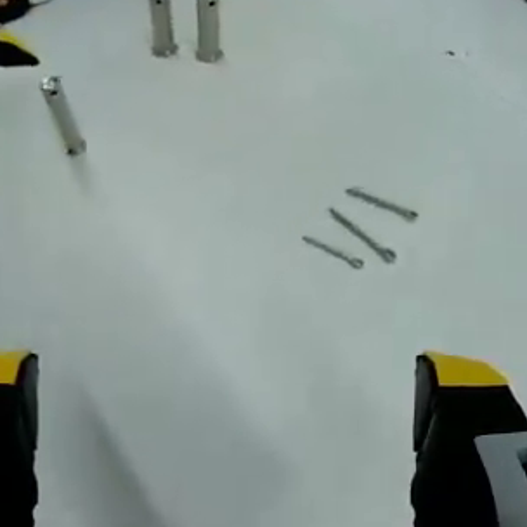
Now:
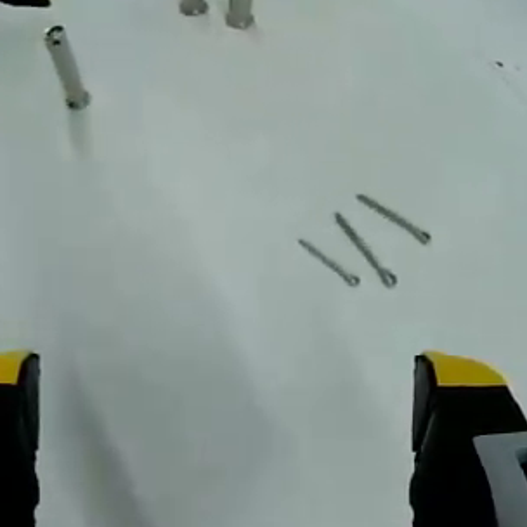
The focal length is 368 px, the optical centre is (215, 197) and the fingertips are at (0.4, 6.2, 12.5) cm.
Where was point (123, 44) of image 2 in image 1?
[108, 90]
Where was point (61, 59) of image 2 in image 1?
[58, 109]
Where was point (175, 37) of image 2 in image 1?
[153, 78]
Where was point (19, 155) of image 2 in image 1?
[27, 204]
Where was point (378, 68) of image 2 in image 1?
[342, 77]
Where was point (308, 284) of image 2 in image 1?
[316, 274]
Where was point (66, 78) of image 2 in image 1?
[63, 127]
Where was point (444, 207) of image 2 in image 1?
[424, 185]
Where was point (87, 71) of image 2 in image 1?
[81, 119]
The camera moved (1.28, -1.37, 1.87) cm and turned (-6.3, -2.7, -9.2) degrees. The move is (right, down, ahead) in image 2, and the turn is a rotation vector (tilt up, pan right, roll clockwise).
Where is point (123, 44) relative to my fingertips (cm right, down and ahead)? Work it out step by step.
Same point in image 1: (108, 90)
Lens distortion: significant, but it mostly cancels in the depth
With the camera's turn undone = (108, 90) rotated by (6.3, 2.7, 9.2) degrees = (145, 31)
Shift in x = 145 - 123 = 22 px
Pixels from centre = 145 - 215 = -70 px
Depth = (focal length * move right - pixels from centre * move ahead) / shift = (368 * 1.28 - (-70) * 1.87) / 22 = (471.04 - (-130.9)) / 22 = 601.94 / 22 = 27.4 cm
Right of the camera: about -7.5 cm
Down from the camera: about -12.4 cm
From the fingertips = (right, down, depth) - fingertips = (-7.5, -12.4, 27.4) - (0.4, 6.2, 12.5) = (-7.9, -18.6, 14.9) cm
Would closing now pinch that exact spot? no
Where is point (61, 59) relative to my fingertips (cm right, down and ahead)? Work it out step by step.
Same point in image 1: (58, 109)
Lens distortion: too large to triangulate
Depth: about 20.1 cm
Right of the camera: about -9.5 cm
Down from the camera: about -8.5 cm
From the fingertips = (right, down, depth) - fingertips = (-9.5, -8.5, 20.1) - (0.4, 6.2, 12.5) = (-9.9, -14.7, 7.6) cm
Would closing now pinch that exact spot? no
